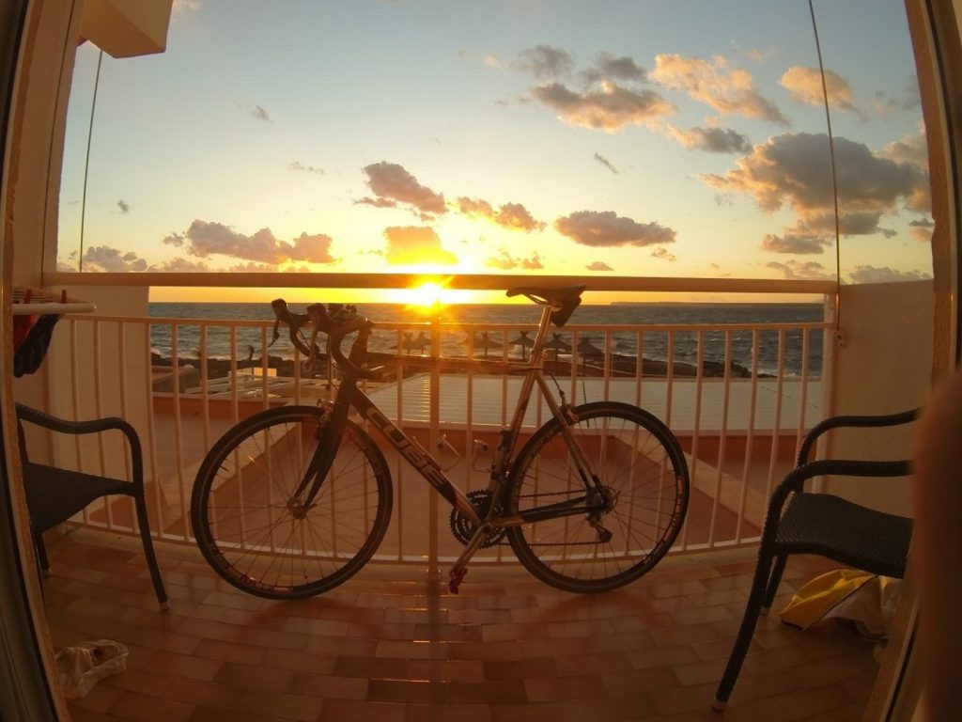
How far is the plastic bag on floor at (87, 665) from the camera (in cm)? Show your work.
Endpoints: (57, 672), (129, 654)
Real span: about 21.1 cm
Span in pixels = sqrt((129 - 57)^2 + (672 - 654)^2) = 74 px
Focal length: about 510 px
Depth = focal length * real span / span in pixels = 510 * 21.1 / 74 = 145.4 cm
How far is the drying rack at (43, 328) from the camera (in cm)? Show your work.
Endpoints: (31, 288), (31, 375)
Real span: about 24.3 cm
Span in pixels = 375 - 288 = 87 px
Depth = focal length * real span / span in pixels = 510 * 24.3 / 87 = 142.4 cm
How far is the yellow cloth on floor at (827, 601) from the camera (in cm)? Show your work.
Endpoints: (787, 603), (875, 591)
Real span: about 30.4 cm
Span in pixels = sqrt((875 - 787)^2 + (603 - 591)^2) = 89 px
Depth = focal length * real span / span in pixels = 510 * 30.4 / 89 = 174.2 cm
